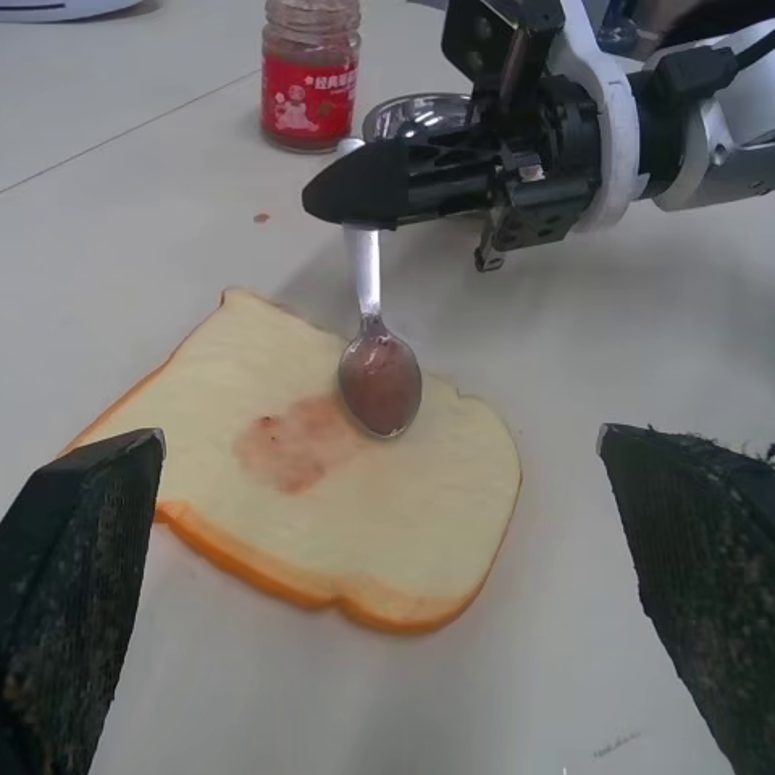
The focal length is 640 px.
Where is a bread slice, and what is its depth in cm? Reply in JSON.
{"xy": [325, 515], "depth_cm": 20.6}
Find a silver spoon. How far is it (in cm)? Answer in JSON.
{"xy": [380, 372], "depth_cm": 22.5}
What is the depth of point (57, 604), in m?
0.064
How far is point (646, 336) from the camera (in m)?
0.305
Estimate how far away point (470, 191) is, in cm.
24.0
